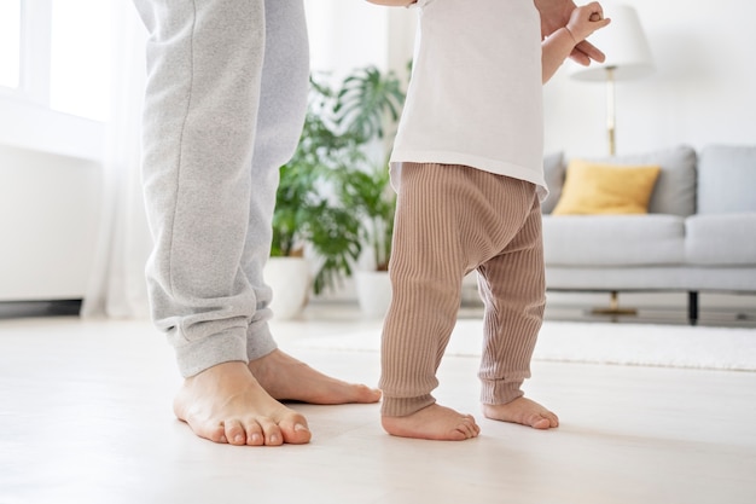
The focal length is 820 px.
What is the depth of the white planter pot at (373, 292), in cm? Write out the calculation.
Opposite edges: (373, 270), (373, 318)
Real span ≈ 22.5 cm
Span in the image = 318 - 270 = 48 px
Distance from the camera = focal length × real span / span in the image = 820 × 22.5 / 48 = 384.4 cm
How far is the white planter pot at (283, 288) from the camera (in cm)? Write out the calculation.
Opposite edges: (286, 256), (286, 320)
Real span ≈ 28.1 cm
Span in the image = 320 - 256 = 64 px
Distance from the camera = focal length × real span / span in the image = 820 × 28.1 / 64 = 360.0 cm
